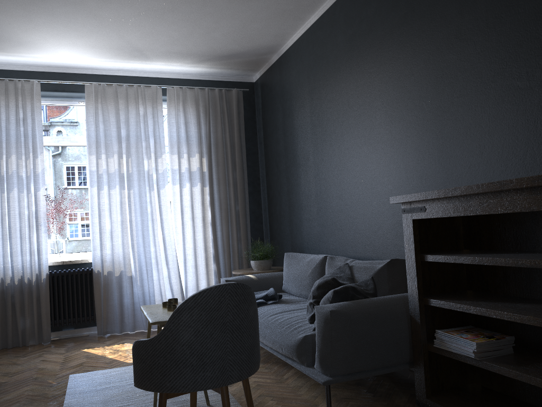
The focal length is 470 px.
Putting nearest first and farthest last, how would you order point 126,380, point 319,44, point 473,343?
point 473,343
point 126,380
point 319,44

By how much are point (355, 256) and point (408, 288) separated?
52.6 inches

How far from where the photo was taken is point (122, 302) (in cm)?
518

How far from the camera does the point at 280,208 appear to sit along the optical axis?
5437mm

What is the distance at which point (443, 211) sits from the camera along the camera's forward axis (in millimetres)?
2288

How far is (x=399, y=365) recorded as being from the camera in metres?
2.65

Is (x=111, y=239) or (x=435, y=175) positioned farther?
(x=111, y=239)

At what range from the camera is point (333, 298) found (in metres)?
2.71

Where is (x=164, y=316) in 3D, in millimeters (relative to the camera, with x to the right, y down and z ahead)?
(-649, 642, 2858)

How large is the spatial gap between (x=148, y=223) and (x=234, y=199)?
104 cm

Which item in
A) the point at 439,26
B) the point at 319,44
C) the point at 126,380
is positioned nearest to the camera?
the point at 439,26

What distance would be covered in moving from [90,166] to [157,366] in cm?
364

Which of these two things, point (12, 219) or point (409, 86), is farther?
point (12, 219)

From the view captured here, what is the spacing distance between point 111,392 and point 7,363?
1605mm

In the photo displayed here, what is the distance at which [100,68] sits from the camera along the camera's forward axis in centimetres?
537

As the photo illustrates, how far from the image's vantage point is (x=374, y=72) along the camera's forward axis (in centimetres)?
353

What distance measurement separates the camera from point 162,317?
284 cm

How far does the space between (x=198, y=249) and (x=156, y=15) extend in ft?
8.39

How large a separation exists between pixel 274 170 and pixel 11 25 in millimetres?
2972

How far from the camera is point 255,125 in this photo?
6054 mm

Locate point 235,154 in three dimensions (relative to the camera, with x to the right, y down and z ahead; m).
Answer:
(-0.43, -0.69, 5.76)

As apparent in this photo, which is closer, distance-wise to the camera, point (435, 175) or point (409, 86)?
point (435, 175)

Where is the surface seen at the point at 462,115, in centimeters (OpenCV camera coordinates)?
(111, -55, 271)
